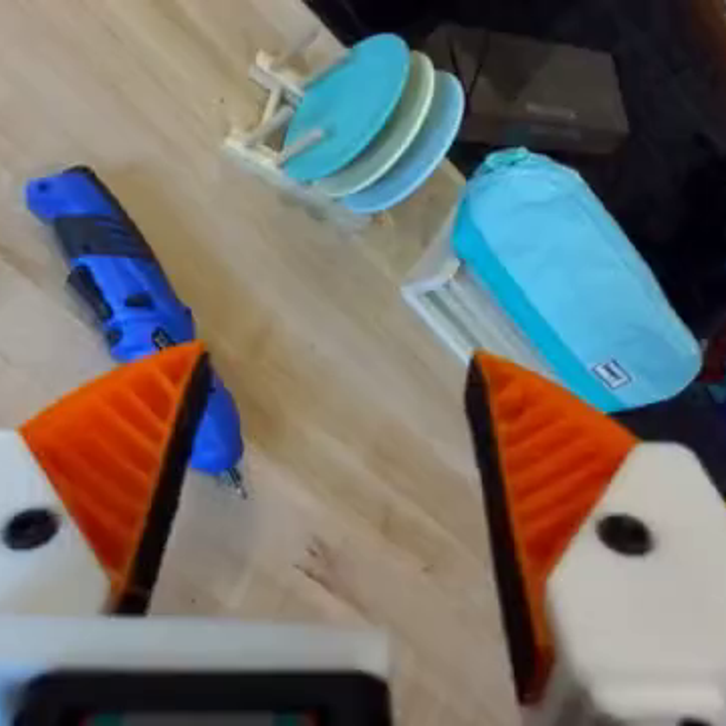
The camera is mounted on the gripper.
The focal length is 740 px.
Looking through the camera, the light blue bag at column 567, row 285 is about 53 centimetres away.
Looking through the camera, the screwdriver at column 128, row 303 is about 43 centimetres away.
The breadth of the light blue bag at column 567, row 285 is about 10 centimetres.
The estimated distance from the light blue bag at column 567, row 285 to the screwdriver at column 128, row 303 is 31 centimetres.
